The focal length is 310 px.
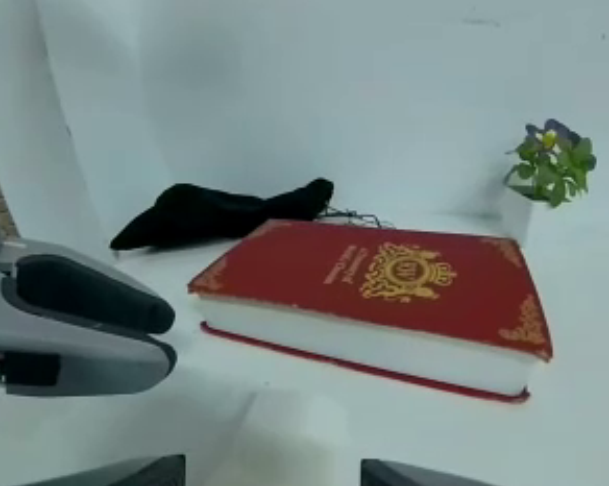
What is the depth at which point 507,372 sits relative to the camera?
0.567ft

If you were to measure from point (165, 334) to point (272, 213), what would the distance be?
0.244 m

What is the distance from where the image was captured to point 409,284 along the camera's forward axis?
0.233 m

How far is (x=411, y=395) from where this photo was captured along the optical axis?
193 millimetres

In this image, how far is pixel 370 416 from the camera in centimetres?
18.1

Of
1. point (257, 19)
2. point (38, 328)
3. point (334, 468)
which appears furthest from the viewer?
point (257, 19)

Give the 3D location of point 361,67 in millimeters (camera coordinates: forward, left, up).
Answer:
(438, -83, 250)

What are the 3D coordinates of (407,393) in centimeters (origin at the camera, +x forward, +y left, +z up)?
(19.5, -7.3, -10.0)

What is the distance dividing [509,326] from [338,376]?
121mm

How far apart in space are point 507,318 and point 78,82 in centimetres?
62.6

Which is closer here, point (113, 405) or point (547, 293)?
point (113, 405)

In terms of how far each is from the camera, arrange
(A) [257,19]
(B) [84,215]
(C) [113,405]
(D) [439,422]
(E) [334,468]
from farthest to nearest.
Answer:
(B) [84,215]
(A) [257,19]
(C) [113,405]
(D) [439,422]
(E) [334,468]

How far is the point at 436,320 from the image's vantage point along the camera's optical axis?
0.191m

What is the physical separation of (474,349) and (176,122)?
592 millimetres

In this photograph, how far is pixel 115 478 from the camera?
5.7 centimetres

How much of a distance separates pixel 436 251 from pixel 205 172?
455mm

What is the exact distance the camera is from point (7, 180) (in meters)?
0.538

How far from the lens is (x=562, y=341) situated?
22.0 centimetres

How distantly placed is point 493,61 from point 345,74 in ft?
0.658

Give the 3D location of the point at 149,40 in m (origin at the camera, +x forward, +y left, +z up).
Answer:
(0.505, 0.267, 0.379)

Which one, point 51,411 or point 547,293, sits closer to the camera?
point 51,411

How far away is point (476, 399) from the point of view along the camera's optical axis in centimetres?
18.4

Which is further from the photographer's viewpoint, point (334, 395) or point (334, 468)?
point (334, 395)
